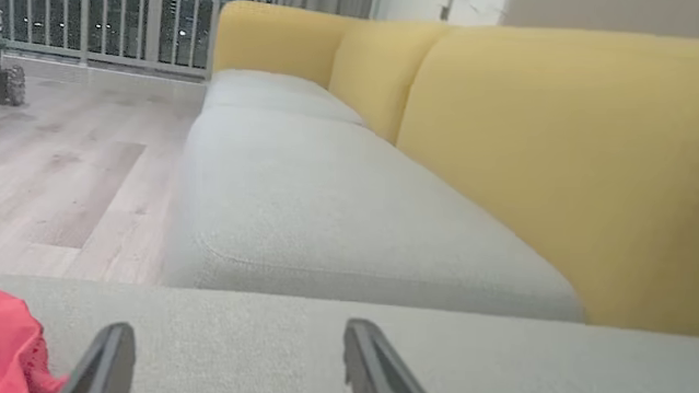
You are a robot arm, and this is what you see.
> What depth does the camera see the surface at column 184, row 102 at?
374.6 centimetres
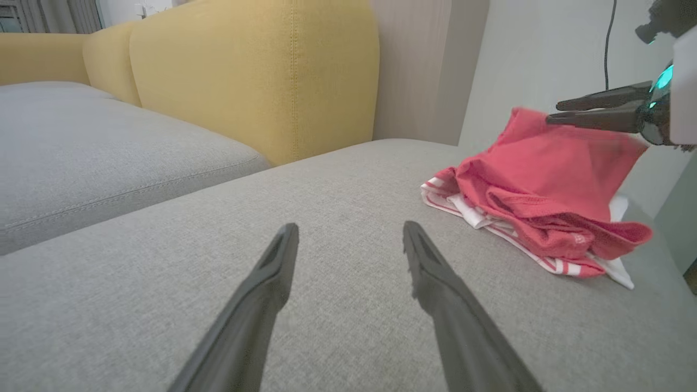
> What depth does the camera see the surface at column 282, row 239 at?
9.2 centimetres
